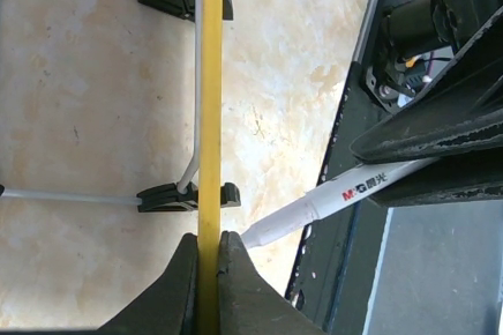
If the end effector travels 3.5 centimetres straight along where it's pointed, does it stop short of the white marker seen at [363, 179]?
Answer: no
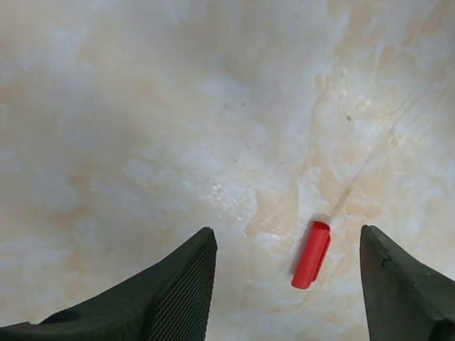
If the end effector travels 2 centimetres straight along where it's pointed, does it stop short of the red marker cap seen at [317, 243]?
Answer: yes
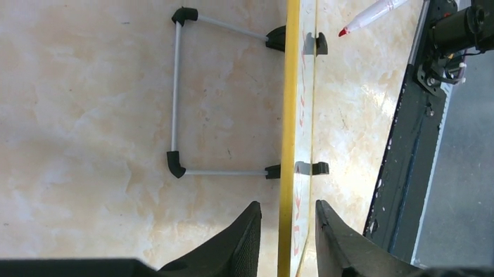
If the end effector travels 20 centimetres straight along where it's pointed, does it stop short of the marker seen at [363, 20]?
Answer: no
